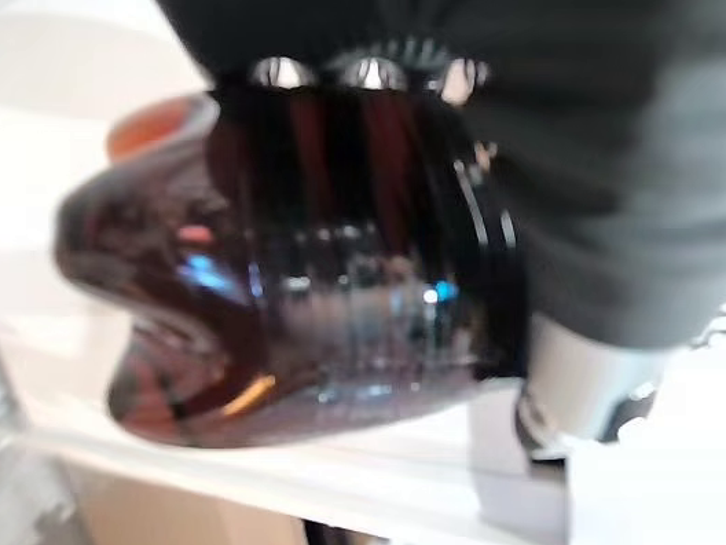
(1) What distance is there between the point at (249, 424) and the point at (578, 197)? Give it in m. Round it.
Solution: 0.07m
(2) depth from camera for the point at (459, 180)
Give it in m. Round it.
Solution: 0.09m
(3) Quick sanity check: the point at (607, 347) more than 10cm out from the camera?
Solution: no
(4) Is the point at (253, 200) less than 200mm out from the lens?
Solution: yes
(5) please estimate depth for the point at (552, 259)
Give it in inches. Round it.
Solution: 3in
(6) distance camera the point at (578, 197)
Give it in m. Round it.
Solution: 0.06m
